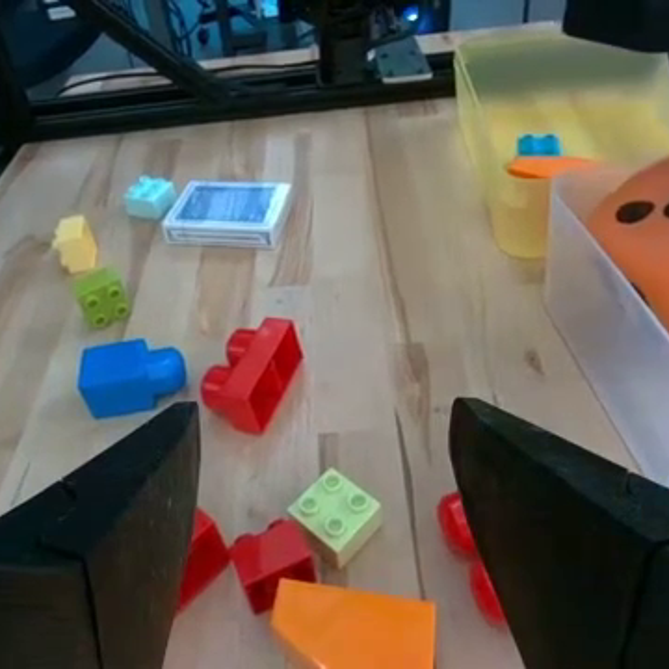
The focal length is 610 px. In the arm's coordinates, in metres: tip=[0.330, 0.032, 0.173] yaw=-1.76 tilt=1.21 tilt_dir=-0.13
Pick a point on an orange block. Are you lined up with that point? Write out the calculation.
Orange block: pixel (344, 629)
Going straight down, the gripper lands: below the image
Error right in the image: about -0.012 m
Error up in the image: about 0.027 m
Image right, in the arm's axes = (cos(yaw), sin(yaw)) = (cos(-1.76), sin(-1.76)) = (-0.188, -0.982)
Image up, in the arm's axes = (-sin(yaw), cos(yaw)) = (0.982, -0.188)
Move = error right * image right + error up * image up = -0.012 * (-0.188, -0.982) + 0.027 * (0.982, -0.188) = (0.029, 0.007) m
Goal = tip + move = (0.330, 0.032) + (0.029, 0.007) = (0.359, 0.039) m
Length of the move = sqrt(0.029^2 + 0.007^2) = 0.030 m
Lined up (within 0.02 m)? 0.030 >= 0.02, so no
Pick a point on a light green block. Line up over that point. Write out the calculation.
Light green block: pixel (335, 510)
Going straight down, the gripper lands: below the image
Error right in the image: about -0.013 m
Error up in the image: about 0.085 m
Image right, in the arm's axes = (cos(yaw), sin(yaw)) = (cos(-1.76), sin(-1.76)) = (-0.188, -0.982)
Image up, in the arm's axes = (-sin(yaw), cos(yaw)) = (0.982, -0.188)
Move = error right * image right + error up * image up = -0.013 * (-0.188, -0.982) + 0.085 * (0.982, -0.188) = (0.086, -0.003) m
Goal = tip + move = (0.330, 0.032) + (0.086, -0.003) = (0.416, 0.029) m
Length of the move = sqrt(0.086^2 + (-0.003)^2) = 0.086 m
Lined up before the move (within 0.02 m)? 0.086 >= 0.02, so no
